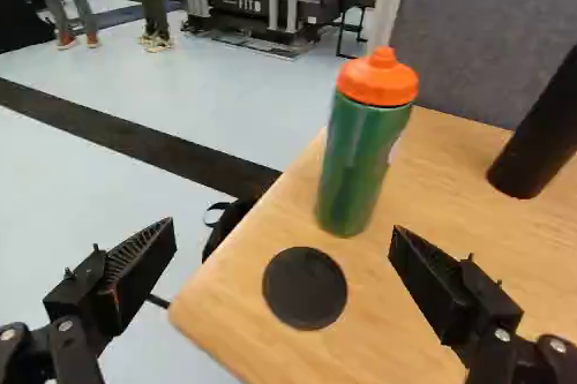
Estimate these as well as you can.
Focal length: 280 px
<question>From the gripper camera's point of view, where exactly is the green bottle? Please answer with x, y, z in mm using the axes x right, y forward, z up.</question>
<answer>(67, 254, 18)</answer>
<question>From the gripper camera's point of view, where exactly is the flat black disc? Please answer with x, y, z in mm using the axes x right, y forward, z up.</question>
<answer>(23, 290, -128)</answer>
